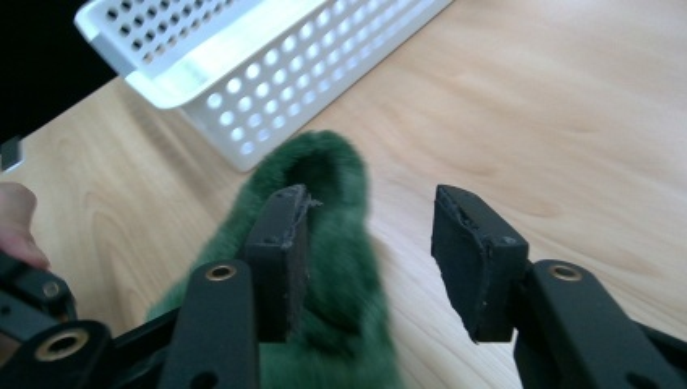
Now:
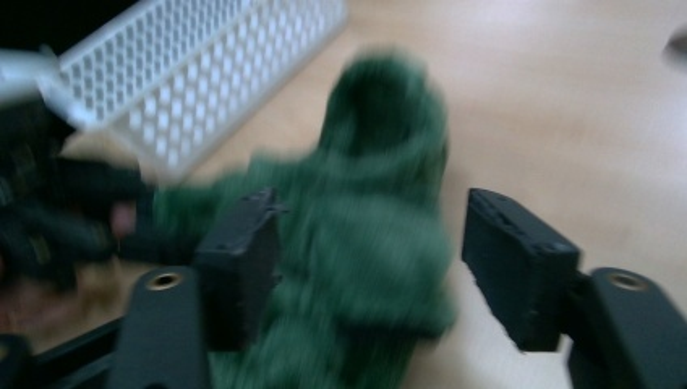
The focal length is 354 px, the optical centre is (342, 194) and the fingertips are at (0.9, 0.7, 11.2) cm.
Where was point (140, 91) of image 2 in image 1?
[223, 64]
